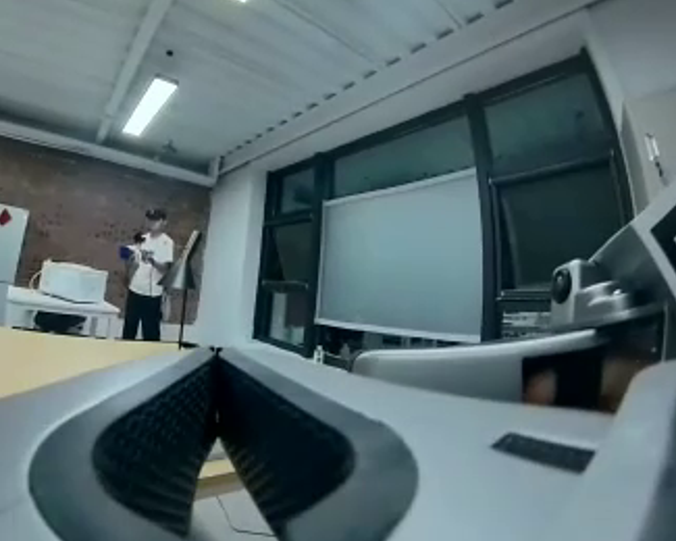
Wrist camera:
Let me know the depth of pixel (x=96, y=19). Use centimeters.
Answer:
Looks like 129.2 cm.
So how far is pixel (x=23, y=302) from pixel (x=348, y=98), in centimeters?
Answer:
Looks like 303.4 cm.
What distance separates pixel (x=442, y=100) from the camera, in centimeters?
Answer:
Somewhere near 245.5 cm.
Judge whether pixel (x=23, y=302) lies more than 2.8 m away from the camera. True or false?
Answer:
false
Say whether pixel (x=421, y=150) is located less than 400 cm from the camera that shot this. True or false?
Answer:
true
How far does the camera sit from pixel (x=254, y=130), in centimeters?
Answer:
Looks like 332.7 cm.
